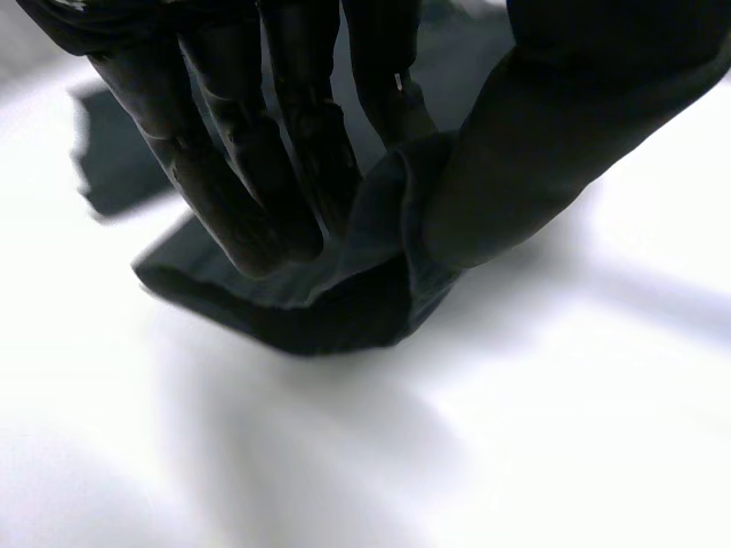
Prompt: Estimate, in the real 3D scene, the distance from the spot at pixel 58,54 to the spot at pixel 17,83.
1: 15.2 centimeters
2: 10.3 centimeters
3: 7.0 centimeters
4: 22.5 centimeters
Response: 3

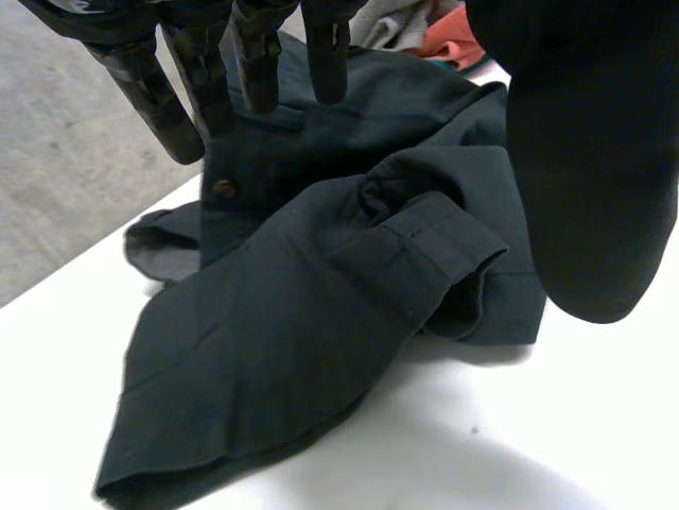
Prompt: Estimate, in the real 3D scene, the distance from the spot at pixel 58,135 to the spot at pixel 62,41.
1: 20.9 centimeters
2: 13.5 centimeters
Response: 2

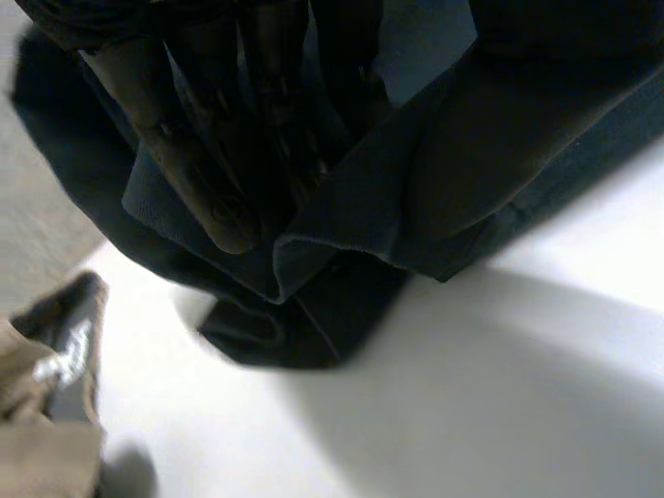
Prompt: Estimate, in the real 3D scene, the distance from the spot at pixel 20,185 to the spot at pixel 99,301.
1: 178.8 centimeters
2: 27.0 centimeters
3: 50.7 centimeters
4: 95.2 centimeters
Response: 2

